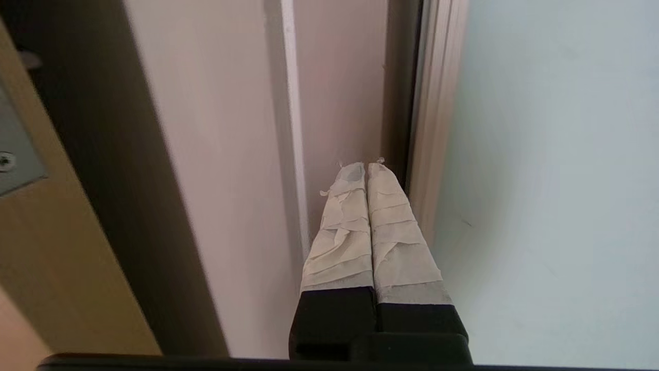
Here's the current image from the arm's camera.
<question>closer one? the spot at pixel 74,236 / the spot at pixel 25,179</question>
<answer>the spot at pixel 25,179</answer>
<question>From where this photo was taken, how far away is the spot at pixel 20,340?</question>
<answer>16.8 centimeters</answer>
<question>Depth check: is the spot at pixel 66,183 in front of the spot at pixel 2,116 from the camera's point of view? (Y/N)</question>
<answer>N</answer>
<question>Could you estimate how far the spot at pixel 24,154 is from the camera?</question>
<answer>15.0 centimeters</answer>
<question>Depth of the spot at pixel 35,310 from the viewer?</question>
<answer>16.4 centimeters</answer>
<question>If you measured straight from the spot at pixel 2,116 to the spot at pixel 66,183 with a ruler, what would you get?</question>
<answer>4.1 centimeters</answer>
